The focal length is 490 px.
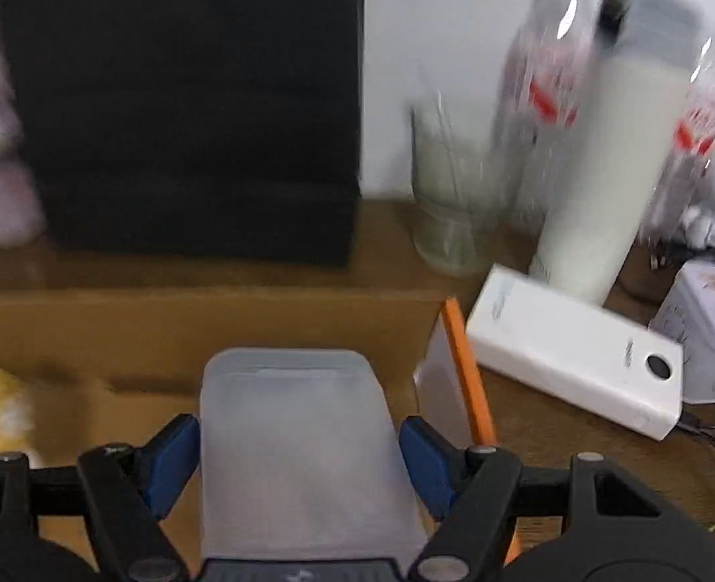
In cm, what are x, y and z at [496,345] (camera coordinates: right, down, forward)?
(8.5, 3.2, 29.1)

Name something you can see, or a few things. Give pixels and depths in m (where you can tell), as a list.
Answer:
- glass [453, 187]
- box [168, 323]: 0.246 m
- white power bank [578, 361]: 0.277 m
- translucent white plastic container [300, 441]: 0.129 m
- white bottle [625, 161]: 0.259 m

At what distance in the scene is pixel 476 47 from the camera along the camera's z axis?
1.179ft

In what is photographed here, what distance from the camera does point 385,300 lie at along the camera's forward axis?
24.7 cm

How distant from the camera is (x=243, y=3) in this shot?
0.808 feet

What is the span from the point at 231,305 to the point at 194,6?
18.1cm

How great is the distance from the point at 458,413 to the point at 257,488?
0.120 meters

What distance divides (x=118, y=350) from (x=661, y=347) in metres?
0.340

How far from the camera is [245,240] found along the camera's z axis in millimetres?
358

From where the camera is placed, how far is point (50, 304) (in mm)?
231

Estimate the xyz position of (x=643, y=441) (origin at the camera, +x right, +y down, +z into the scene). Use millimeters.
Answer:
(184, 92, 264)

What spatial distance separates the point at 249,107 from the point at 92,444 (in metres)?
0.225

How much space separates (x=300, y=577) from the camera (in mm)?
54

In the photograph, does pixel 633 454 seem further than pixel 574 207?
No

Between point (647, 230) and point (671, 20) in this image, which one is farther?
point (647, 230)

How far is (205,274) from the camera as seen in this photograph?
1.177 ft

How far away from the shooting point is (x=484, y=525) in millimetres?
68
